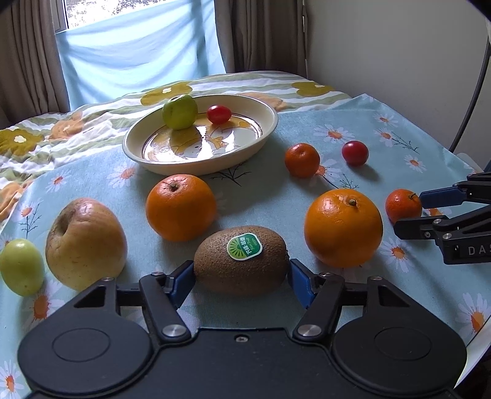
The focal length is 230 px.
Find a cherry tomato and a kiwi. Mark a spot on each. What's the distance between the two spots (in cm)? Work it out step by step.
Cherry tomato: at (218, 114), depth ≈ 30.0 cm
Kiwi: at (258, 275), depth ≈ 12.8 cm
Offset across the image ≈ 17.9 cm
Depth offset = 30.0 - 12.8 = 17.2 cm
Total distance = sqrt(offset across the image^2 + depth offset^2) = sqrt(17.9^2 + 17.2^2) = 24.8 cm
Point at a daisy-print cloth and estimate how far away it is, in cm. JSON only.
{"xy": [256, 191], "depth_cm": 22.4}
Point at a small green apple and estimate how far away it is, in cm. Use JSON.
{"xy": [179, 114], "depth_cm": 28.4}
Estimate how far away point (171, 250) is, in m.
0.183
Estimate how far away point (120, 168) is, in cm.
27.1
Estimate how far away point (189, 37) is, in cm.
115.5
